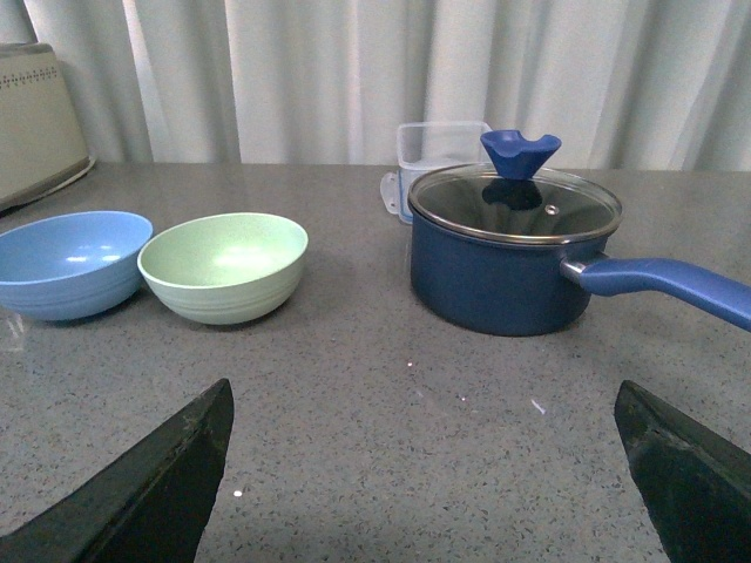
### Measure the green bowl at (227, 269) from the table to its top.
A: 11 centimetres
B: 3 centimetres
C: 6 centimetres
C

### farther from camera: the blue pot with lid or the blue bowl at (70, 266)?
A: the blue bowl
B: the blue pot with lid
A

